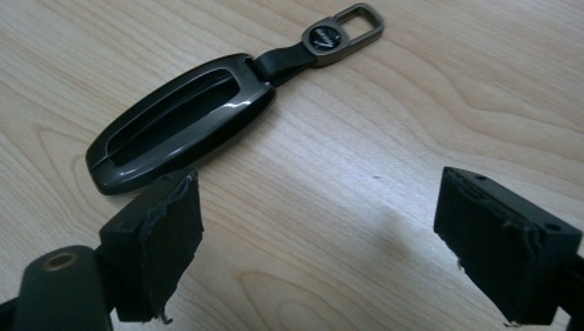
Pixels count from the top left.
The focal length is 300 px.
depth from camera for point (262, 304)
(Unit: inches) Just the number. 4.8
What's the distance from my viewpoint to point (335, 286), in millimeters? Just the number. 121
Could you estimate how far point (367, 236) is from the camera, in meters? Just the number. 0.126
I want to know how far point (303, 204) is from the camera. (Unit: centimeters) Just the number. 13.2
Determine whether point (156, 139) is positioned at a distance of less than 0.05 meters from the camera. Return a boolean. false
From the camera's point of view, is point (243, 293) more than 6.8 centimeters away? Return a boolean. true
